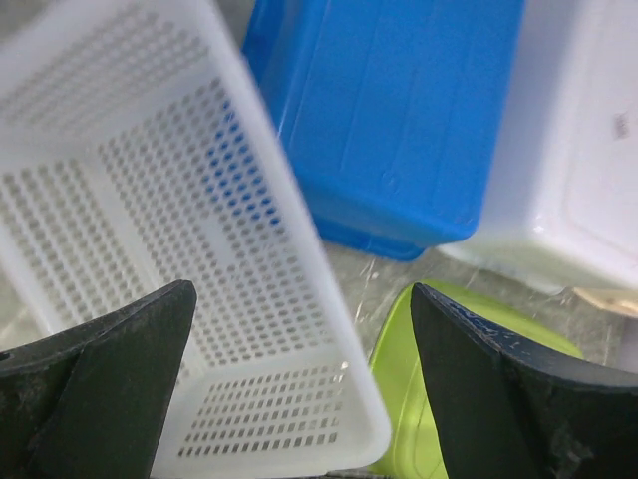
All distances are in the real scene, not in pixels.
How far from pixel x=561, y=421 is pixel x=473, y=391?
roughly 3.3 centimetres
Not the pixel distance, the real one: how far is pixel x=526, y=224 from pixel x=406, y=31?
roughly 25.1 centimetres
Compute the depth of pixel x=124, y=65 in camera coordinates.
roughly 30.9 centimetres
Say the depth of pixel x=406, y=31.
roughly 37.7 centimetres
